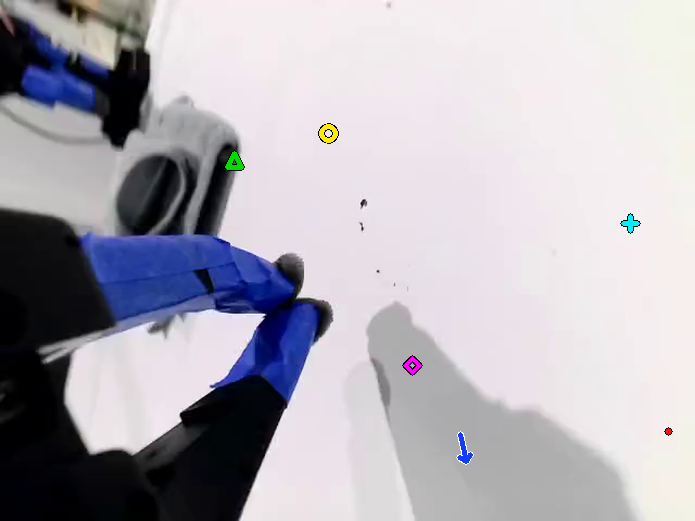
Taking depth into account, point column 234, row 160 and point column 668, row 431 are 0.243m apart.
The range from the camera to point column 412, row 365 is 0.146m.
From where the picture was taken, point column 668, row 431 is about 0.091m away.
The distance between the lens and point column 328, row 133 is 0.204m.
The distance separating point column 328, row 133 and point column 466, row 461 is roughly 0.136m.
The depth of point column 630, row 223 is 0.103m.
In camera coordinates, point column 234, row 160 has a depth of 0.280m.
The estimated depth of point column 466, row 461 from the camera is 0.125m.
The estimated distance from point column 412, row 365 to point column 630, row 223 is 0.070m.
